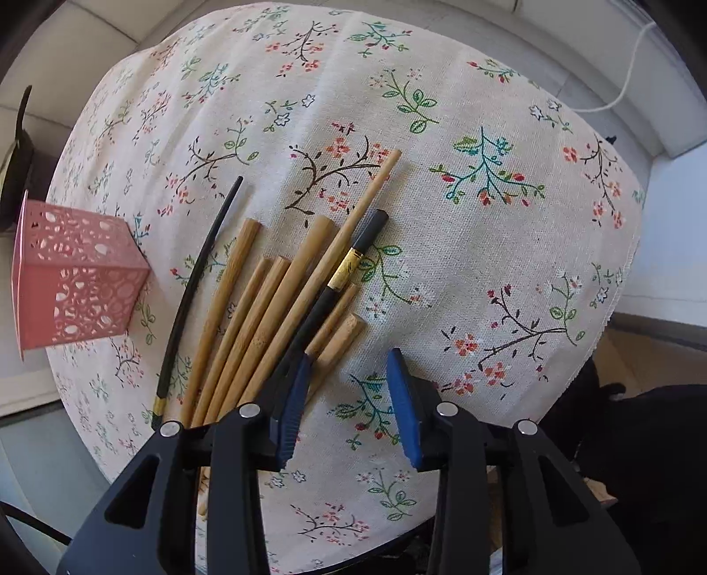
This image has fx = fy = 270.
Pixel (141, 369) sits 0.160 metres from the camera.
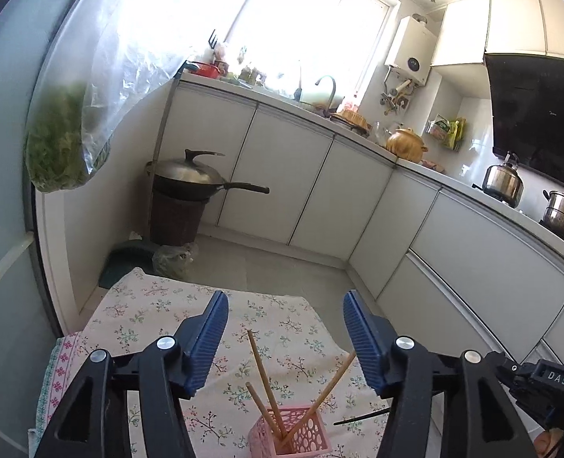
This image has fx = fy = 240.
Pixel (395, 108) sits 1.595 metres from the camera.
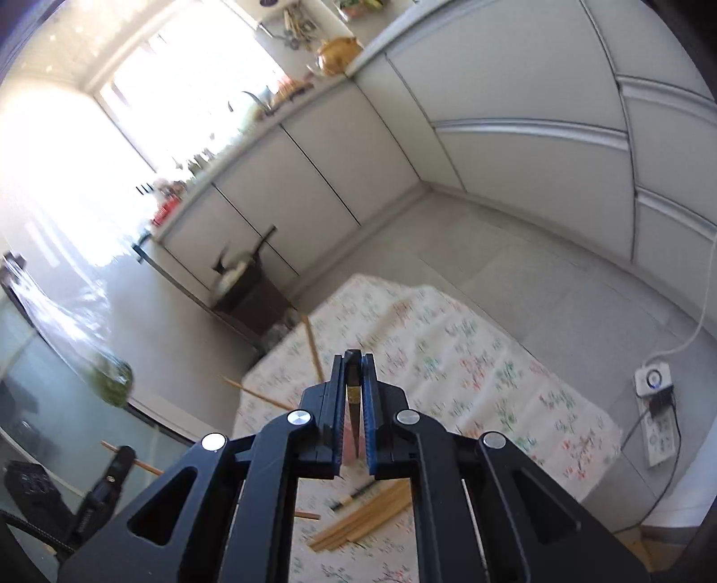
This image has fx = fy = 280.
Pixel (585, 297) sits 0.537 metres from the camera.
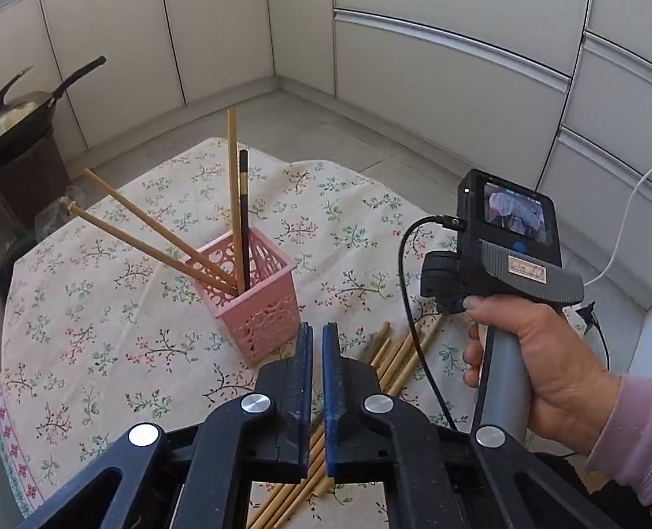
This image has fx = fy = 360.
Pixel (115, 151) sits 1.100 metres from the camera.
